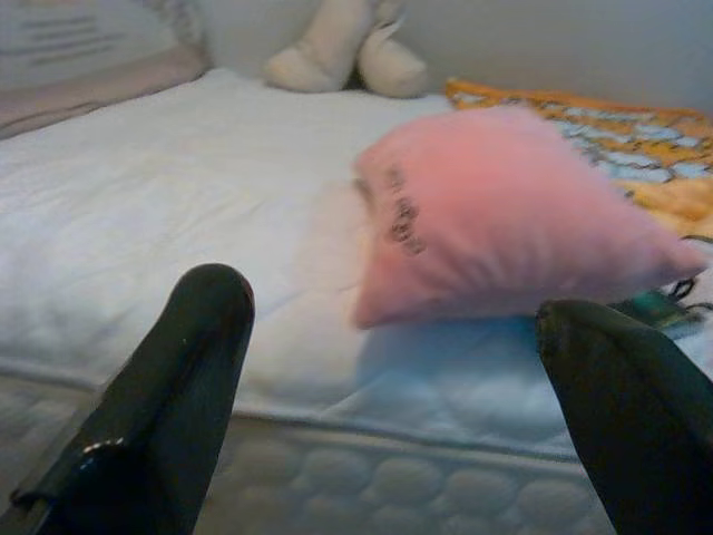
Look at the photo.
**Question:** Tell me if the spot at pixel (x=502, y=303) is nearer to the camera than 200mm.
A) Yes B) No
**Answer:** B)

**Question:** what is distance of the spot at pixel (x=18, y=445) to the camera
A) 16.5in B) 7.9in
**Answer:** A)

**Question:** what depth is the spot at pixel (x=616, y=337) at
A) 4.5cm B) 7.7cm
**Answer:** B)

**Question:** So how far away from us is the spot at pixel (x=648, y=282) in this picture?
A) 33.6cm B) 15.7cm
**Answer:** A)

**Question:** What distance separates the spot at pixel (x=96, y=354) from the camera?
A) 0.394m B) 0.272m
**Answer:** A)

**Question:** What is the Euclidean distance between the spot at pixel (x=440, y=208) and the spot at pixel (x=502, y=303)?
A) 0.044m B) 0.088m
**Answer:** B)

